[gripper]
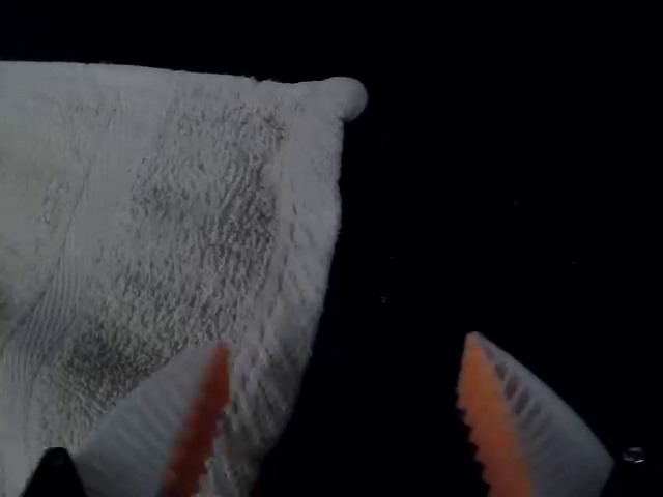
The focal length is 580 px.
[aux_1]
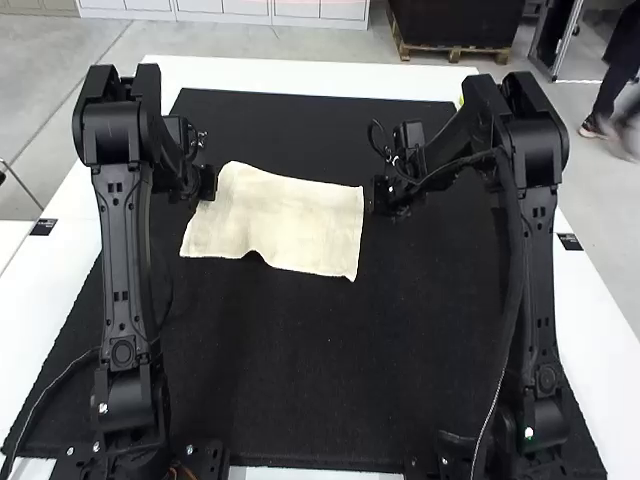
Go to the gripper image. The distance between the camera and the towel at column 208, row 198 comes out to 13.8 centimetres.
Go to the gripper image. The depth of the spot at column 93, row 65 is 16.6 centimetres.
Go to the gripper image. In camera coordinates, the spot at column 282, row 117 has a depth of 13.8 centimetres.
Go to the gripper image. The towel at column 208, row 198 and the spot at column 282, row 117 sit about 2.7 centimetres from each other.
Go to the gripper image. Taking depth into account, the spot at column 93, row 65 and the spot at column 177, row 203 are 7.1 centimetres apart.
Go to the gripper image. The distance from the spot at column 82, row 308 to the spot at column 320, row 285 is 6.8 centimetres.
